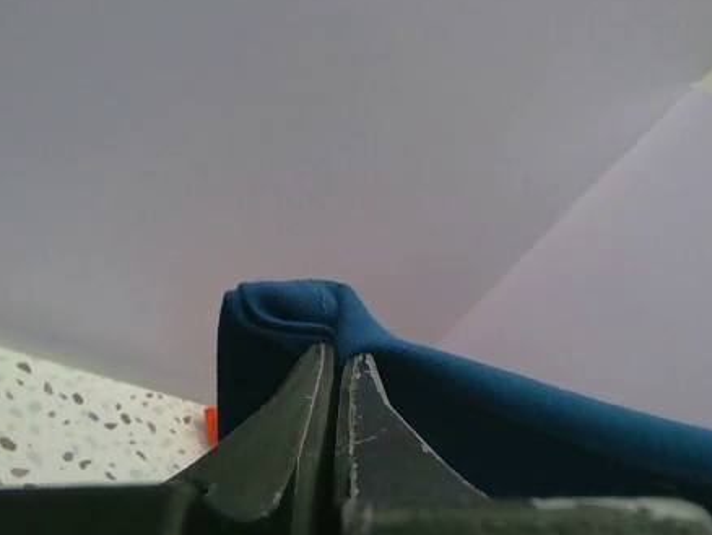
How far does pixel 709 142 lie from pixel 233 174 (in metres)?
0.754

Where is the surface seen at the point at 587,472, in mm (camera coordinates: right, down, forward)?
(71, 63, 194)

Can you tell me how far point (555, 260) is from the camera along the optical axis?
43.83 inches

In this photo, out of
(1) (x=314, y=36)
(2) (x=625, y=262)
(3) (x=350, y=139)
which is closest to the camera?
(1) (x=314, y=36)

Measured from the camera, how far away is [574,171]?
1.073 metres

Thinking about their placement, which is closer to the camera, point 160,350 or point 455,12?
point 455,12

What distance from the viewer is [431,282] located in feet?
3.627

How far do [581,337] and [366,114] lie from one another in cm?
51.1

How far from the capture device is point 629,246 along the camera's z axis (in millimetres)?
1028

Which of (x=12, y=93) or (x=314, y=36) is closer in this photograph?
(x=12, y=93)

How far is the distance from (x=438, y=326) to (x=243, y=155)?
53.8 centimetres

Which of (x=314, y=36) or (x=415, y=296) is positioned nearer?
(x=314, y=36)

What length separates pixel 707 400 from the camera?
0.864m

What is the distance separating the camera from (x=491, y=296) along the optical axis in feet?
3.861

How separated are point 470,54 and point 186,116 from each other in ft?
1.268

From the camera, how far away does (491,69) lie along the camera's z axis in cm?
88.0

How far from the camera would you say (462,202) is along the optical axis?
1018 millimetres

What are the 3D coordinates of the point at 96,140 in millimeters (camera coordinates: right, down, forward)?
(-300, -147, 736)

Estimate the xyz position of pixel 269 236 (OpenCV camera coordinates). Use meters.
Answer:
(-0.124, -0.045, 0.912)

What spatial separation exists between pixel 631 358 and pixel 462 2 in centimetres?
58.1

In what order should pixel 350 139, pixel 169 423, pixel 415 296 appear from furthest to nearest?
pixel 415 296, pixel 169 423, pixel 350 139

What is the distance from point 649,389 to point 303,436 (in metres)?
0.956

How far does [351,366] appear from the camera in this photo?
0.413 feet
